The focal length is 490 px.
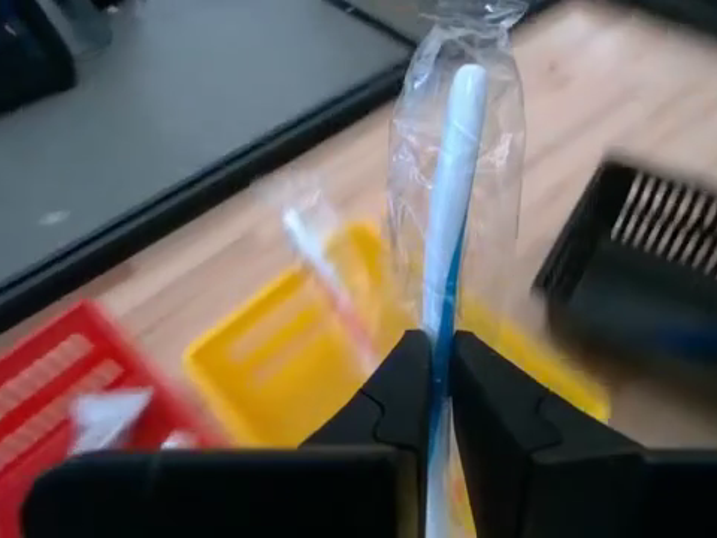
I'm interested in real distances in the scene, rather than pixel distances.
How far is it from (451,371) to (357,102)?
334mm

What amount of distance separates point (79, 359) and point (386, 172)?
0.223m

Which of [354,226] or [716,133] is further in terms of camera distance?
[716,133]

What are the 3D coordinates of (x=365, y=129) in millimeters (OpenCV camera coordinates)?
(6, -111, 387)

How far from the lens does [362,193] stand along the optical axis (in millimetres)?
346

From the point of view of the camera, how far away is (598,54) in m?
0.407

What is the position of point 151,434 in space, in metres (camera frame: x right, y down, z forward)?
(-0.107, 0.086, 0.260)

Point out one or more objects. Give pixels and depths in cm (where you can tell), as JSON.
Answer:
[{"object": "blue toothbrush", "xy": [456, 195], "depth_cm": 9.8}, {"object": "handle", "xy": [439, 383]}]

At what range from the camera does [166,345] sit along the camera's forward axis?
295 millimetres

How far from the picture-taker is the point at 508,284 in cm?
28.7

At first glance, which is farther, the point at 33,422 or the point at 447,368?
the point at 33,422

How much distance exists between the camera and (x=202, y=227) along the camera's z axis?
347mm

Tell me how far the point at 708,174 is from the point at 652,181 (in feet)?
0.312

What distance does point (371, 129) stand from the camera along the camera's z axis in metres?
0.386

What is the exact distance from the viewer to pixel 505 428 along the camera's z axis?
64mm

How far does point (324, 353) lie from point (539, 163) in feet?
0.673

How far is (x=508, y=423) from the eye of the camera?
6.4 centimetres

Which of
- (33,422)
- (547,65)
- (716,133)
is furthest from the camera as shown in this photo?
(547,65)
